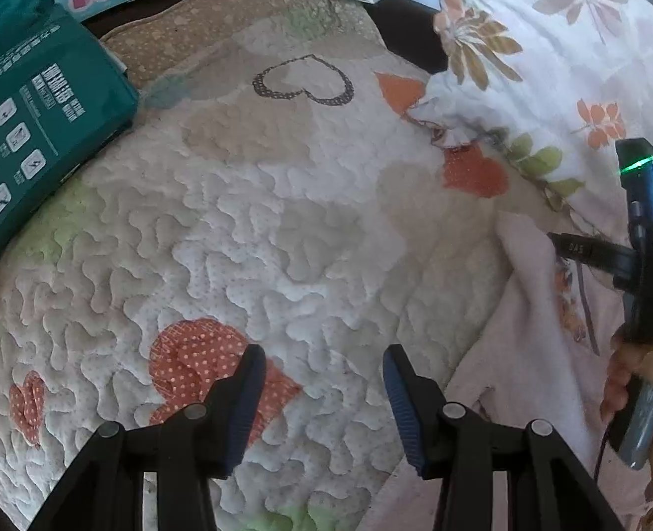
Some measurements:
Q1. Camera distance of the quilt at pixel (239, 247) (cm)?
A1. Roughly 19.0 centimeters

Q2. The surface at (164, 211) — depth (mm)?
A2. Roughly 186 millimeters

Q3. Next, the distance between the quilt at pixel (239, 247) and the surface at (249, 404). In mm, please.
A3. Roughly 119 millimeters

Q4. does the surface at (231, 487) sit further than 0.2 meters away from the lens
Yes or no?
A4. No

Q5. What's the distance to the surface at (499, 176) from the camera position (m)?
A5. Roughly 0.286 meters

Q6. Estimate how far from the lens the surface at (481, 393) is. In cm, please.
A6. Roughly 17.5 centimeters

